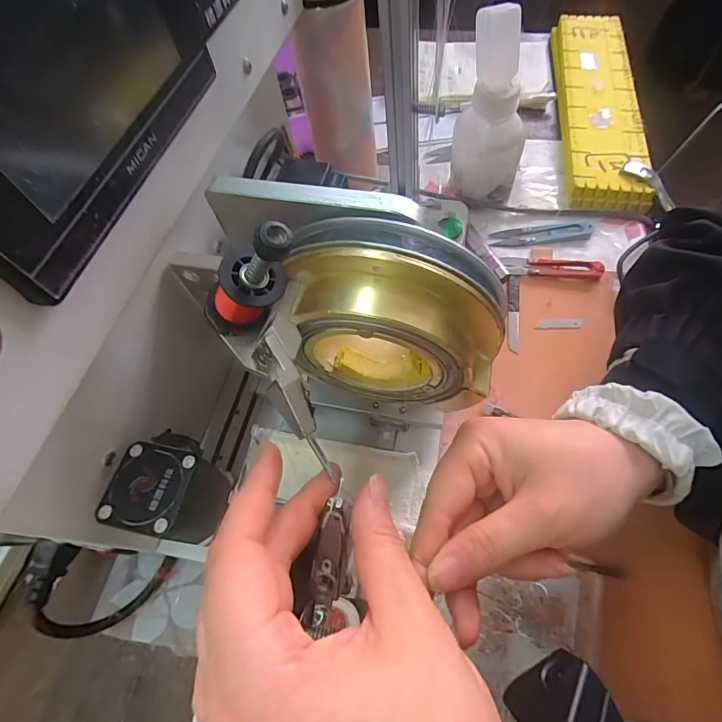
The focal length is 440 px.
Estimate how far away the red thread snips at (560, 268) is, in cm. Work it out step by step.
Edges: (503, 264), (605, 270)
Physical span ~ 9.7 cm
Span in the image = sqrt((605 - 503)**2 + (270 - 264)**2) = 102 px
Distance from the camera = focal length * physical span / span in the image = 440 * 9.7 / 102 = 41.8 cm
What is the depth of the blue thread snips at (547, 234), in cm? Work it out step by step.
Edges: (488, 240), (593, 230)
Physical span ~ 10.7 cm
Span in the image = sqrt((593 - 488)**2 + (240 - 230)**2) = 105 px
Distance from the camera = focal length * physical span / span in the image = 440 * 10.7 / 105 = 44.8 cm
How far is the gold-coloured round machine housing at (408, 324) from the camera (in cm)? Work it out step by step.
Edges: (293, 313), (506, 313)
Physical span ~ 10.3 cm
Span in the image = 506 - 293 = 213 px
Distance from the camera = focal length * physical span / span in the image = 440 * 10.3 / 213 = 21.3 cm
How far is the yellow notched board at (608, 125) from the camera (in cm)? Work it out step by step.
Edges: (589, 14), (613, 212)
Physical span ~ 24.2 cm
Span in the image = sqrt((613 - 589)**2 + (212 - 14)**2) = 199 px
Distance from the camera = focal length * physical span / span in the image = 440 * 24.2 / 199 = 53.5 cm
